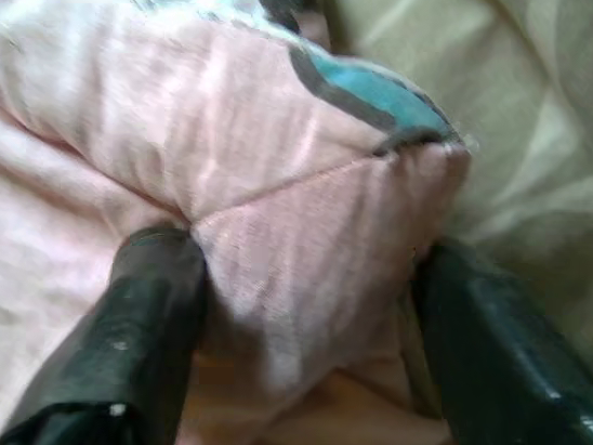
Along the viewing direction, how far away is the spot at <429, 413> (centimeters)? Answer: About 11.4 centimetres.
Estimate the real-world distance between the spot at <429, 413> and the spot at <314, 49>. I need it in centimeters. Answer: About 9.5 centimetres.
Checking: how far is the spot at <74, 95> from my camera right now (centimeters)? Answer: About 10.1 centimetres.
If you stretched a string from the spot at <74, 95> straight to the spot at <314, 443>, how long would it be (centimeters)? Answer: About 10.1 centimetres.
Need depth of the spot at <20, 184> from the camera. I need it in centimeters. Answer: About 11.9 centimetres.
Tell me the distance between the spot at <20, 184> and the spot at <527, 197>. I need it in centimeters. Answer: About 13.1 centimetres.
